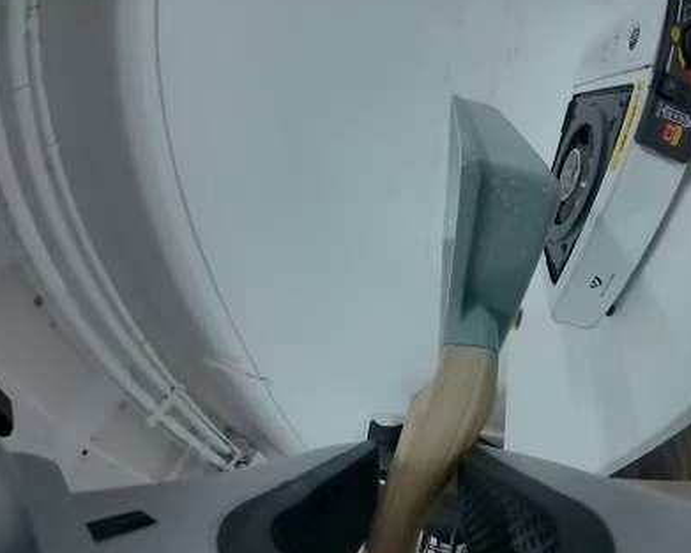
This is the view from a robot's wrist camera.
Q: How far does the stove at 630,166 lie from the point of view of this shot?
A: ~13.5 centimeters
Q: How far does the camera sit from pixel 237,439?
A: ~332.9 centimeters
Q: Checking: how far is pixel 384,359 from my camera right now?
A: ~121.4 centimeters
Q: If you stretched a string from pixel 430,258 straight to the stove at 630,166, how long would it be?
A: ~68.7 centimeters
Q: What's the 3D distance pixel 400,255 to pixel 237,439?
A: ~377.0 centimeters
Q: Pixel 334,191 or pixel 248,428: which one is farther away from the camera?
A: pixel 248,428
